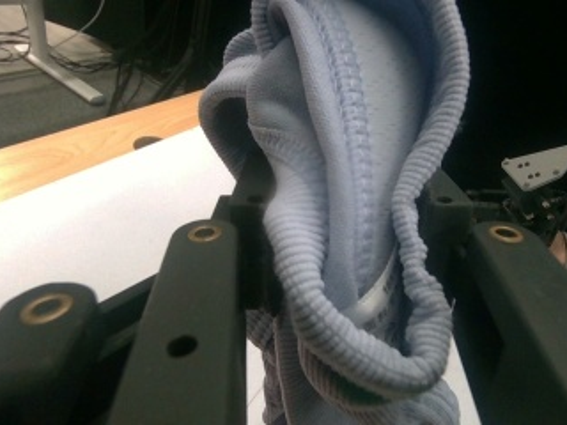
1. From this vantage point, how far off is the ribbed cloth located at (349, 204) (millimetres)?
85
